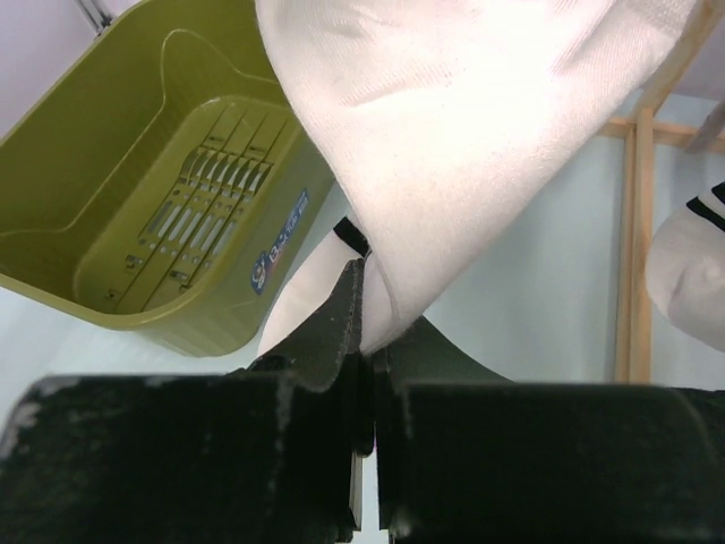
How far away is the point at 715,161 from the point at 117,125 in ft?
2.450

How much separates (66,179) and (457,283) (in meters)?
0.443

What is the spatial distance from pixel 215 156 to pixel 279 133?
86 mm

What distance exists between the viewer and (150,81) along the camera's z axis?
53.4cm

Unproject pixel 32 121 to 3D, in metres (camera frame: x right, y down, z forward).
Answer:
(-0.324, -0.096, 0.432)

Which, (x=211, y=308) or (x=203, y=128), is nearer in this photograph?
(x=211, y=308)

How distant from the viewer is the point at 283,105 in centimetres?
58.9

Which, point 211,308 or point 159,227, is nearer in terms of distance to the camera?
point 211,308

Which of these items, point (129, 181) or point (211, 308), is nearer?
point (211, 308)

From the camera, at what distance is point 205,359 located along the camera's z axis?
1.501ft

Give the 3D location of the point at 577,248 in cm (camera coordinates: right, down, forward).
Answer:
(25.6, 2.8, 51.3)

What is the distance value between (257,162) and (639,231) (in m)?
0.451

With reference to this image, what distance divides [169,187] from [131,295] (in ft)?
0.471

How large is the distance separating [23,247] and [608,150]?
0.698 m

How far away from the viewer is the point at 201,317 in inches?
13.40

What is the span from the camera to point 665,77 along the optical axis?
0.514 metres

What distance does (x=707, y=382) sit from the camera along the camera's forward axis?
1.364ft

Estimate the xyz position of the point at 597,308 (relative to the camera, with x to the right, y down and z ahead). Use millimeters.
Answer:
(259, 93, 469)

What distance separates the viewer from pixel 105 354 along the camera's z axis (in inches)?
19.20

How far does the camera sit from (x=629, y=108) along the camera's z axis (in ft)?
1.925

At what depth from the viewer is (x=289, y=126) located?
1.893 feet
